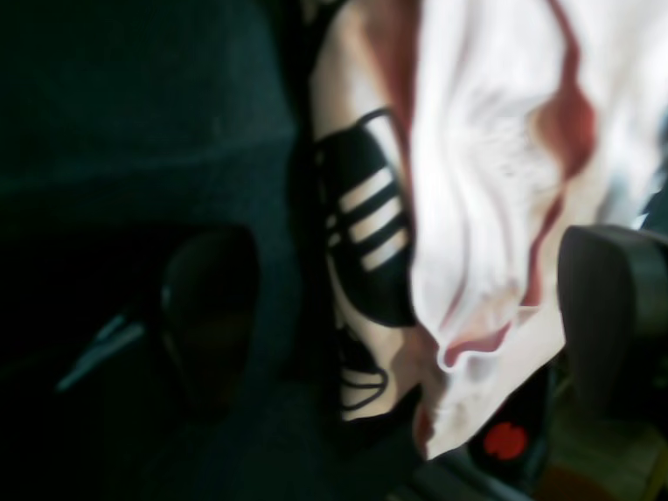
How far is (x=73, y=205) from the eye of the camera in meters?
0.11

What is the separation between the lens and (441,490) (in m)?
0.33

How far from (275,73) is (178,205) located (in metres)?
0.04

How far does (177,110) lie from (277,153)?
0.090 ft

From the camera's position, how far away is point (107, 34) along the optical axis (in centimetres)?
10.7

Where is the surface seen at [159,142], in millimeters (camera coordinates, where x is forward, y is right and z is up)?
(119, -39, 25)

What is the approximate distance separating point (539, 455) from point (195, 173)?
22.8 centimetres

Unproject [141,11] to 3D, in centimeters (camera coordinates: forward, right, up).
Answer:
(10.9, -3.9, 5.0)

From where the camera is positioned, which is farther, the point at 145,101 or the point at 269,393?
the point at 269,393

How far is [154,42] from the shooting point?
113 millimetres

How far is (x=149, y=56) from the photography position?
0.370 ft

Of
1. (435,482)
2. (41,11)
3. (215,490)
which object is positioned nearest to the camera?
(41,11)

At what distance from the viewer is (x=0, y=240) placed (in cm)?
10.8

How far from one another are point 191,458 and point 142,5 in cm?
12.1

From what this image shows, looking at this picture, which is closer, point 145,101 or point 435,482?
point 145,101

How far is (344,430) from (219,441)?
0.05 m

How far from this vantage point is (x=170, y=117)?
119mm

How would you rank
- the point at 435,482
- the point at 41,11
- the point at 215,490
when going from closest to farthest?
the point at 41,11, the point at 215,490, the point at 435,482

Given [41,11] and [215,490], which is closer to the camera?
[41,11]

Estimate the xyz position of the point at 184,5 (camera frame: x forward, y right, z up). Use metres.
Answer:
(0.113, -0.032, 0.053)

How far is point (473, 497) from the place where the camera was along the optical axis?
12.59 inches

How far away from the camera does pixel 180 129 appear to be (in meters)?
0.12

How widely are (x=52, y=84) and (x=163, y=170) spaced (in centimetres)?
2.6
